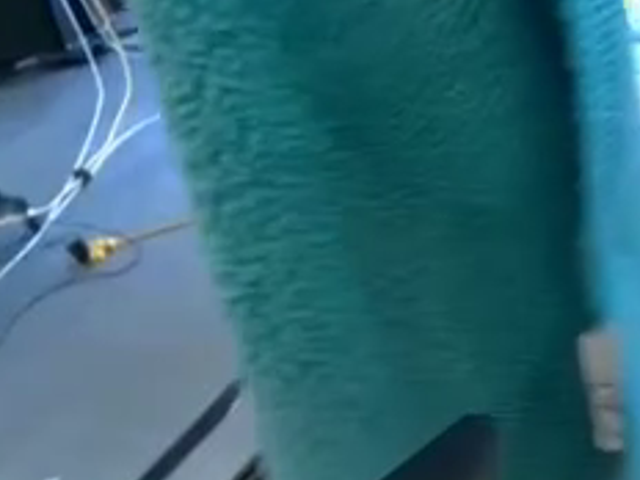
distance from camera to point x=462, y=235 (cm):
13.6
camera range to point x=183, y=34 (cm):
13.4
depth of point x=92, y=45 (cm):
472.2
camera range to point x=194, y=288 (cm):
267.6
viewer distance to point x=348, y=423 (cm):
14.4
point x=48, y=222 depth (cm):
350.6
